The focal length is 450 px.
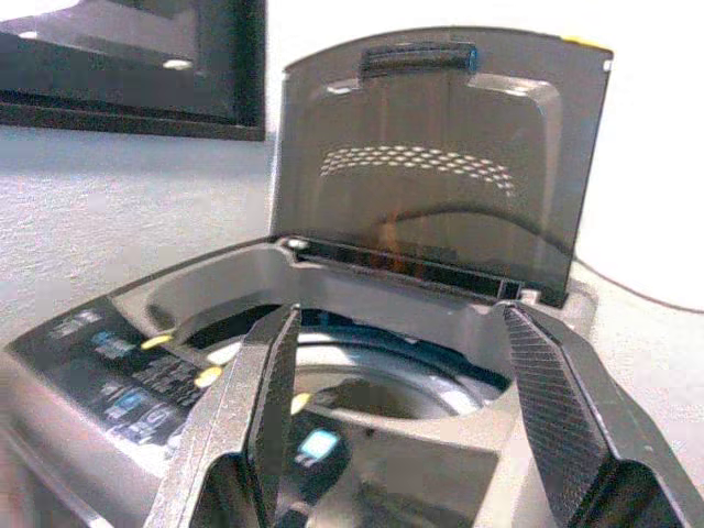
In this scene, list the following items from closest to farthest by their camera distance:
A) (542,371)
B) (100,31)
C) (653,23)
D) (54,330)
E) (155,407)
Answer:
(542,371) → (155,407) → (54,330) → (653,23) → (100,31)

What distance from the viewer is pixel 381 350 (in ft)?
1.98

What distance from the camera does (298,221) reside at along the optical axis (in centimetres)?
63.9

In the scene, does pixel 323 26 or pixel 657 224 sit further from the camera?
pixel 323 26

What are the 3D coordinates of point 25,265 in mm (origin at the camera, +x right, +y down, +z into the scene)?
(-405, 9, 550)

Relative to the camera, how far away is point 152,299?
1.566ft

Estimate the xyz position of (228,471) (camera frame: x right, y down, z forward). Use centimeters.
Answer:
(-1.9, 3.2, 6.7)

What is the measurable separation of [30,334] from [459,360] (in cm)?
44.8

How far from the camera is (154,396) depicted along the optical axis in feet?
0.98

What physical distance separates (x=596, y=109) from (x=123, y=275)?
2.083 ft

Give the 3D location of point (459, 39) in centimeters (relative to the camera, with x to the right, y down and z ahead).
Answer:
(11.8, -24.3, 49.1)

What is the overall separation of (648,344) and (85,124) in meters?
0.77

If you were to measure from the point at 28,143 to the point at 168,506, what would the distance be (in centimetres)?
62.3

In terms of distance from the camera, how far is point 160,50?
65.7cm

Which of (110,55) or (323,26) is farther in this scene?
(323,26)

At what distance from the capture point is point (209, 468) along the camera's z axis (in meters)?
0.07

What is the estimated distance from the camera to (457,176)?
0.52 metres

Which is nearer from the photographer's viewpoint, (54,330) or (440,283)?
(54,330)

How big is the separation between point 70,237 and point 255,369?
61.8 centimetres

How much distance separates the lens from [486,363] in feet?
1.59

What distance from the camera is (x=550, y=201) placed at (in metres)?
0.47

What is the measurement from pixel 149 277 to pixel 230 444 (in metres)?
0.48

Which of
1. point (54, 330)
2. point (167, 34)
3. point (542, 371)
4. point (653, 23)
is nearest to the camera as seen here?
point (542, 371)
